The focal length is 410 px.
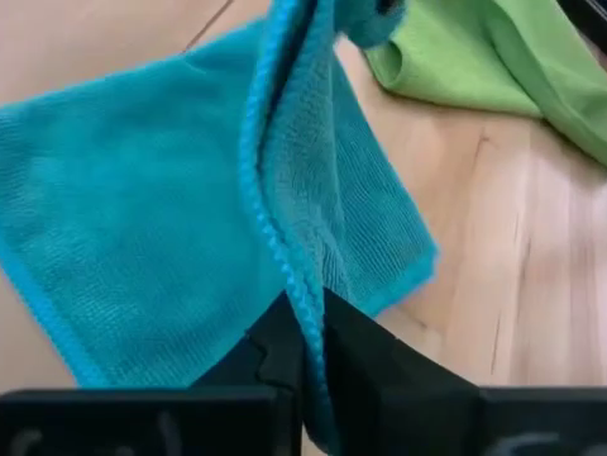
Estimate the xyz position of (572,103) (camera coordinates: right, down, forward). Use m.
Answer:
(0.205, -0.095, 0.329)

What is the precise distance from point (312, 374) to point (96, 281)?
0.286 ft

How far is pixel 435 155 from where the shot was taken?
252mm

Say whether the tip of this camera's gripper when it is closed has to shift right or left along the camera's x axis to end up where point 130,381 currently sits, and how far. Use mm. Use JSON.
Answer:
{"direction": "left", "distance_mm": 56}

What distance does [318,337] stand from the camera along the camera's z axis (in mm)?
81

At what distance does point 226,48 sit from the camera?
0.180m

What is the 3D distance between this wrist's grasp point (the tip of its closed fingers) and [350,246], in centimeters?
6.6

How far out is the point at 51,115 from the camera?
13.8cm

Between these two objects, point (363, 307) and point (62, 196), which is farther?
point (363, 307)

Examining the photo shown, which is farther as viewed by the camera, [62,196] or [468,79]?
[468,79]

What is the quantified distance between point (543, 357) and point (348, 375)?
21.0 cm

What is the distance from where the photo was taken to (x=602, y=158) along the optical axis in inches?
13.69

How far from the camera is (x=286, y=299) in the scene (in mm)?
95

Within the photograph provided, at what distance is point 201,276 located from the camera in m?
0.147

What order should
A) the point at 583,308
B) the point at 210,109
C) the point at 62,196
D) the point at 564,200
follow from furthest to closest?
the point at 564,200, the point at 583,308, the point at 210,109, the point at 62,196

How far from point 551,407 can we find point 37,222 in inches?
5.60

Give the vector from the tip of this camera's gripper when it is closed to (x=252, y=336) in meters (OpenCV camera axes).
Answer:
(-0.011, 0.000, -0.035)

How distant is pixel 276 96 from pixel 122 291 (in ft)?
0.277

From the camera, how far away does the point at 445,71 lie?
0.271 m

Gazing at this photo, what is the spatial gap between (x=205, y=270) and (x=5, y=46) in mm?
114

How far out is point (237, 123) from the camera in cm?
17.5

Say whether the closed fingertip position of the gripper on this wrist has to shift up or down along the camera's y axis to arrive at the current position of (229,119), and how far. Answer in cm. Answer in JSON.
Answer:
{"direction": "up", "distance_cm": 6.7}

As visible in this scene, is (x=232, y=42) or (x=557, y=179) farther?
(x=557, y=179)

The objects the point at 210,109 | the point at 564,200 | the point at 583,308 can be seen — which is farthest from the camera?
the point at 564,200

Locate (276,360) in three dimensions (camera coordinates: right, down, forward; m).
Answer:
(-0.004, 0.021, 0.065)

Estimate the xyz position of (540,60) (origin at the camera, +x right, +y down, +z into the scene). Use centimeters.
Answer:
(18.2, -12.9, 32.9)

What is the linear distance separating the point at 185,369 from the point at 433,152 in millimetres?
191
